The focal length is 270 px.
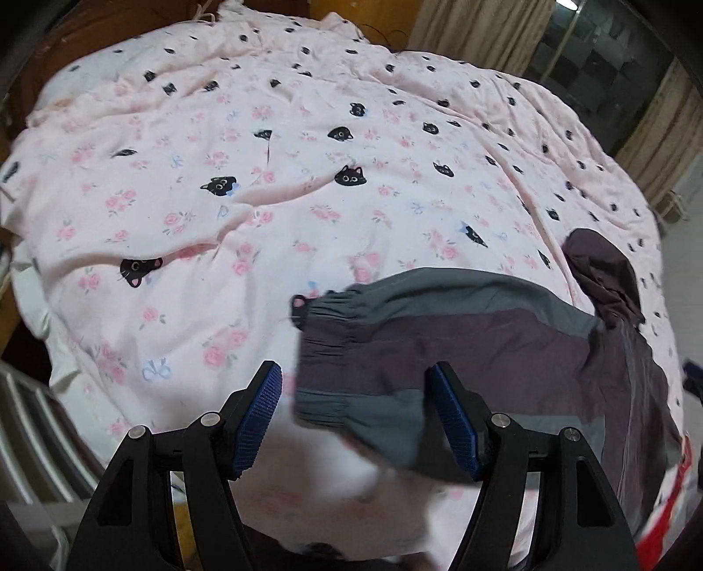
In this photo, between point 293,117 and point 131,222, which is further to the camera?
point 293,117

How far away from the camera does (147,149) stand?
0.610 feet

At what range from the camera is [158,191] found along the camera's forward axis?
164 mm

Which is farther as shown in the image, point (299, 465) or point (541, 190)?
point (541, 190)

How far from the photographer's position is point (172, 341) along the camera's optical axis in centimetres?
11.9

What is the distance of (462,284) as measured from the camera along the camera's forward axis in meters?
0.162

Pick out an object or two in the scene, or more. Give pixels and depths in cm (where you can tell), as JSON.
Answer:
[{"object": "pink quilt", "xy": [264, 185], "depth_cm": 19.1}, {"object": "hood", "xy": [602, 268]}, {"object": "gathered cuff", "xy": [327, 334], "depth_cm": 13.7}]

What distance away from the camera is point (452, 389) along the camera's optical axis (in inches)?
3.54

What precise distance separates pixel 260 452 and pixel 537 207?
1.468 ft

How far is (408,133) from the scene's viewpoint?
33.8 cm

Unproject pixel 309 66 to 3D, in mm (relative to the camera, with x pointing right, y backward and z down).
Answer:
(-95, -448, -531)

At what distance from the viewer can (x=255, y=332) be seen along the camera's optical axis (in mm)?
132

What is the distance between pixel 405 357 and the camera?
0.433 feet

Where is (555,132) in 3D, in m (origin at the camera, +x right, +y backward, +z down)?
(0.597, -0.510, -0.483)

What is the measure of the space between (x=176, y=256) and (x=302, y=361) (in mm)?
104

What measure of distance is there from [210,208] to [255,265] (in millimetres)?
61

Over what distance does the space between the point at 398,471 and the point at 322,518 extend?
0.045 m

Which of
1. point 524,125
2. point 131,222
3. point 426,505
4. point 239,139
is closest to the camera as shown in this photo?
point 426,505
